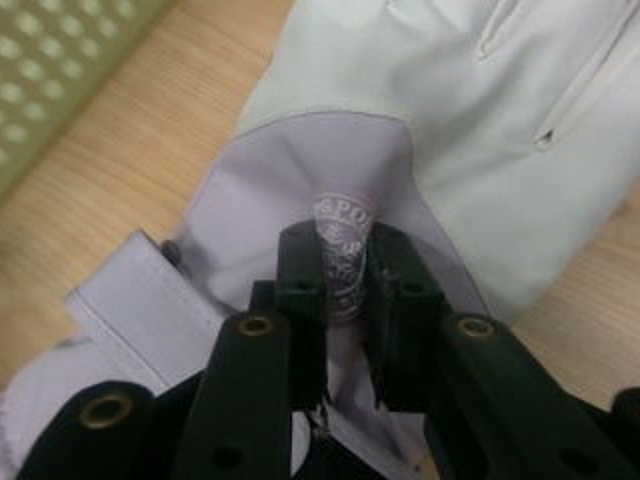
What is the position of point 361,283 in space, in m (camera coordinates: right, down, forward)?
(0.009, 0.010, 0.098)

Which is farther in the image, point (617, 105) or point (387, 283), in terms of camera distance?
point (617, 105)

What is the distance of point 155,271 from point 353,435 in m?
0.06

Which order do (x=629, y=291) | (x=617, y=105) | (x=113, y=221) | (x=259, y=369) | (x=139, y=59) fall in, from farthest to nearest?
(x=139, y=59) → (x=113, y=221) → (x=629, y=291) → (x=617, y=105) → (x=259, y=369)

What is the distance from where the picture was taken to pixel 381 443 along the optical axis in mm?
90

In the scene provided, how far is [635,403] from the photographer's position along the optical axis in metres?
0.06

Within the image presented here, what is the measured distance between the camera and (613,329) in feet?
0.56

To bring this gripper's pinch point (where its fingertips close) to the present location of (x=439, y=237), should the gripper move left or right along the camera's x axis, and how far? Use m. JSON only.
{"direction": "right", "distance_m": 0.032}

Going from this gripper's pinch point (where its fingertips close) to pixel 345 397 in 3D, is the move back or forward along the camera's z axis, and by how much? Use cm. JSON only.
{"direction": "back", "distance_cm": 1.7}

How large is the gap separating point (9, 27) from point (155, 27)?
84mm

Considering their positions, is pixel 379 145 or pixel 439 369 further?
pixel 379 145

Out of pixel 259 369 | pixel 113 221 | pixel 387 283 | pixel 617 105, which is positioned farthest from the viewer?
pixel 113 221

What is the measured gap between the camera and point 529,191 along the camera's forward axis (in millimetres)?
132

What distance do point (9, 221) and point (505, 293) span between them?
0.24m

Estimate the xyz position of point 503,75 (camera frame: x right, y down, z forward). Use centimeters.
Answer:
(4.9, -4.5, 12.0)

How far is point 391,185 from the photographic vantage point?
0.12 meters

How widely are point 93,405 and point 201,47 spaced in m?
0.23

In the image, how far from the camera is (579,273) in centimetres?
17.7

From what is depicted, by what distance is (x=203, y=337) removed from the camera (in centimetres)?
9.7

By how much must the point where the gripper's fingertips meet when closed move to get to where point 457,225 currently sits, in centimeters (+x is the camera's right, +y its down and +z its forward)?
(3.7, -1.1, 1.8)

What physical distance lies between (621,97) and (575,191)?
28 millimetres

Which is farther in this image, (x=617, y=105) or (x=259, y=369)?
(x=617, y=105)

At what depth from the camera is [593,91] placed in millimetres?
125

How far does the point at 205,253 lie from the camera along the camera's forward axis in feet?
0.40

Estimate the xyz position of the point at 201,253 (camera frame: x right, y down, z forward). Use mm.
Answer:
(-34, 4, 123)

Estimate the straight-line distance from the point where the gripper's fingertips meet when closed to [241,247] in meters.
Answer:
0.03

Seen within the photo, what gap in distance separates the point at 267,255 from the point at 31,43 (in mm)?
176
